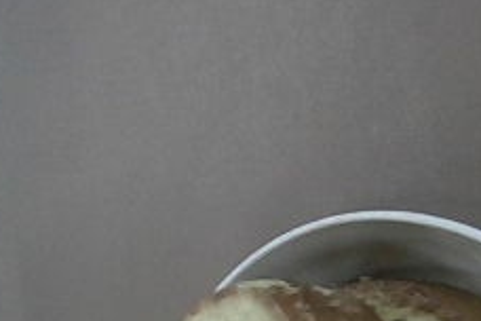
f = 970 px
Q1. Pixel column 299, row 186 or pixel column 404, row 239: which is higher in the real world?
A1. Pixel column 404, row 239

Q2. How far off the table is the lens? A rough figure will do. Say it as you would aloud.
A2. Seventeen centimetres

